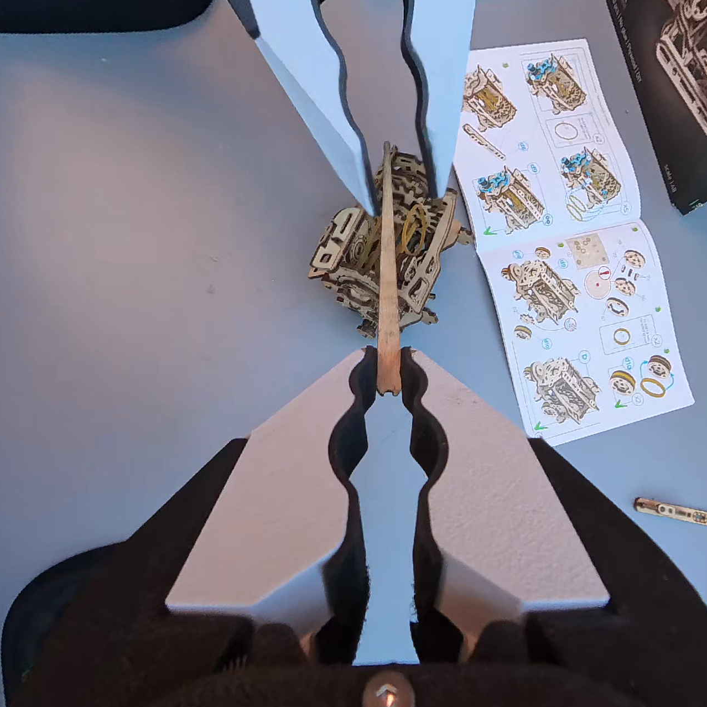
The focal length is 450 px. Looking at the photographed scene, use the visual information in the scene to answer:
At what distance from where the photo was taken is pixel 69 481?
0.283 metres

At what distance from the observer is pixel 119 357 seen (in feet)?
0.978

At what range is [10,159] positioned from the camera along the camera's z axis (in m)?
0.316

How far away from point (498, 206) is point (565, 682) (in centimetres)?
32.9

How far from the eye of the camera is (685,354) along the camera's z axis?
326 millimetres

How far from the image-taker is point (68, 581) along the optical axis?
255 mm

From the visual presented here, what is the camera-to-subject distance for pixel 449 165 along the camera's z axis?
16.9cm

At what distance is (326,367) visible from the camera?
306 mm

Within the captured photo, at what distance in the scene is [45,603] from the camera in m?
0.251

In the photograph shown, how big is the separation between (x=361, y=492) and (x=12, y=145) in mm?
313

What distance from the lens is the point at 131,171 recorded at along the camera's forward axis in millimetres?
320

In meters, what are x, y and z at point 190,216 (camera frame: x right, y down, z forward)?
(-0.105, -0.088, 0.318)

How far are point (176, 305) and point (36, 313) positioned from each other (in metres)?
0.081

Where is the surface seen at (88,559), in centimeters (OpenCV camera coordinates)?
(-15.0, 12.1, 26.3)

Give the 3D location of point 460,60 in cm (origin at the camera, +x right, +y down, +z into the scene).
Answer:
(3.7, -9.5, 15.3)
